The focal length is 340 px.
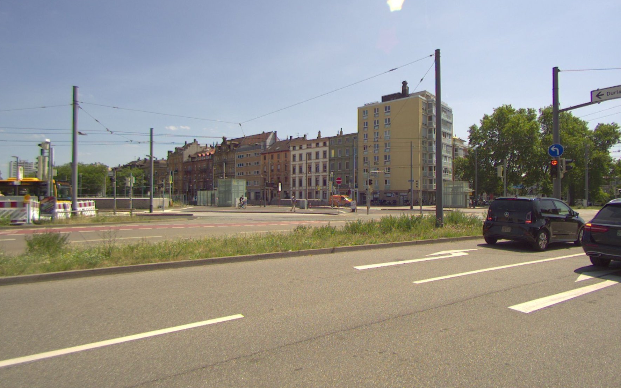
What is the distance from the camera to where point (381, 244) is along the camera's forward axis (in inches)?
372

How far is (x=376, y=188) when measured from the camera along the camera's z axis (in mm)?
71280

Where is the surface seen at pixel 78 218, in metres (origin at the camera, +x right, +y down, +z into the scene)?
(-11.33, 1.16, 17.01)

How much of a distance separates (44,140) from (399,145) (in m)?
65.7

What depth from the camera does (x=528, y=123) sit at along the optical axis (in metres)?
62.9

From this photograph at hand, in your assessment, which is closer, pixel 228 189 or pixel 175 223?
pixel 175 223

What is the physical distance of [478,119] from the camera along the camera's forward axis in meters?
75.0

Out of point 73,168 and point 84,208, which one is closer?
point 73,168

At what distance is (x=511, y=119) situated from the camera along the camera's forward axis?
64.8m

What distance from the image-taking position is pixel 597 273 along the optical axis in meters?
6.54

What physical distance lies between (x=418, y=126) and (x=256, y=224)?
211 feet

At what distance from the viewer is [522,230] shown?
935cm

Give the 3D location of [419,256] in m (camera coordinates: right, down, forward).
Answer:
(2.52, 1.40, 7.93)

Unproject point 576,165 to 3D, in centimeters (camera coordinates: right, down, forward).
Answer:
(5070, -516, 6460)

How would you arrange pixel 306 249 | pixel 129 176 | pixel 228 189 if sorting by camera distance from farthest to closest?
pixel 228 189, pixel 129 176, pixel 306 249

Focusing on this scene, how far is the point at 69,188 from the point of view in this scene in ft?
62.1

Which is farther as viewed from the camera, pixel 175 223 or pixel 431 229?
pixel 175 223

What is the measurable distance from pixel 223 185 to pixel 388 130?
40865 millimetres

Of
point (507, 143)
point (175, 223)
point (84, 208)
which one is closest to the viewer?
point (175, 223)

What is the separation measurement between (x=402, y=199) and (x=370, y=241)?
67.1m

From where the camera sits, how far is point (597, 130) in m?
71.0

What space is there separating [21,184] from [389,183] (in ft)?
208

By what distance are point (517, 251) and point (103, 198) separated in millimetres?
45230
